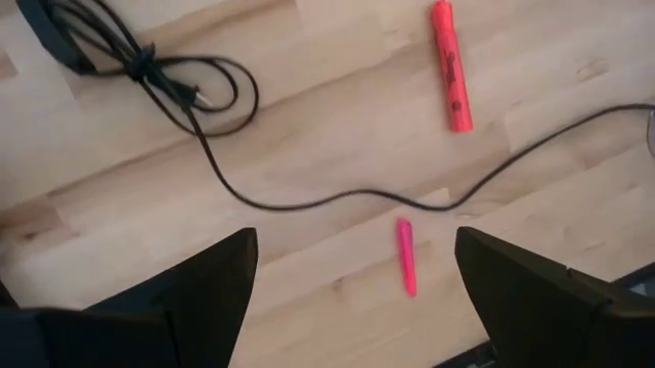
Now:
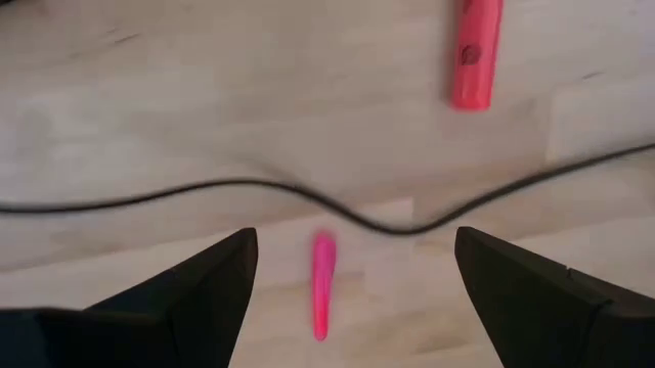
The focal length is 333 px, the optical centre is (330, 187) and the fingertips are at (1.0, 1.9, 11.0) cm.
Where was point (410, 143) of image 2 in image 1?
[437, 156]
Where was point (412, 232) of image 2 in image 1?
[451, 207]
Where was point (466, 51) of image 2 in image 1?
[454, 104]
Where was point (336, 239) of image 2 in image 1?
[409, 221]
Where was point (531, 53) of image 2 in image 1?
[484, 99]
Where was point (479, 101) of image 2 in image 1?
[467, 127]
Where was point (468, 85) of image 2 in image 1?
[459, 120]
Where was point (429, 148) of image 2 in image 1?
[447, 157]
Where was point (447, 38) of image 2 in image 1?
[442, 100]
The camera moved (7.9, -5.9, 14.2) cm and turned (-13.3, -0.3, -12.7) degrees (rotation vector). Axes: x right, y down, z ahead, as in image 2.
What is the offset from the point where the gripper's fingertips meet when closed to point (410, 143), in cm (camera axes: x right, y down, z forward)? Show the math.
In image 1: (437, 156)
Lens distortion: small
Corrected for the turn = (437, 156) rotated by (13.3, 0.3, 12.7) degrees = (457, 102)
Parallax in x = 457 - 410 = 47 px
Pixels from centre = 457 - 330 = 127 px
Depth = (focal length * move right - pixels from centre * move ahead) / parallax = (333 * 7.9 - 127 * 14.2) / 47 = (2630.7 - 1803.4) / 47 = 827.3 / 47 = 17.6 cm
Right of the camera = (x - centre x) * depth / focal length = (410 - 330) * 17.6 / 333 = 4.2 cm
Down from the camera = (y - centre y) * depth / focal length = (143 - 187) * 17.6 / 333 = -2.3 cm
From the fingertips = (right, down, depth) - fingertips = (4.2, -2.3, 17.6) - (1.0, 1.9, 11.0) = (3.2, -4.2, 6.6) cm
If I closed now, would that point be between the fingertips? no
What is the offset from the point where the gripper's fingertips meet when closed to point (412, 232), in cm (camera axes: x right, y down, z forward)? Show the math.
In image 1: (451, 207)
Lens distortion: small
Corrected for the turn = (451, 207) rotated by (13.3, 0.3, 12.7) degrees = (455, 156)
Parallax in y = 156 - 232 = -76 px
Pixels from centre = 156 - 187 = -31 px
Depth = (focal length * move down - pixels from centre * move ahead) / parallax = (333 * (-5.9) - (-31) * 14.2) / (-76) = (-1964.7 - (-440.2)) / (-76) = -1524.5 / (-76) = 20.1 cm
Right of the camera = (x - centre x) * depth / focal length = (412 - 330) * 20.1 / 333 = 4.9 cm
Down from the camera = (y - centre y) * depth / focal length = (232 - 187) * 20.1 / 333 = 2.7 cm
From the fingertips = (right, down, depth) - fingertips = (4.9, 2.7, 20.1) - (1.0, 1.9, 11.0) = (3.9, 0.8, 9.1) cm
If I closed now, would that point be between the fingertips? no
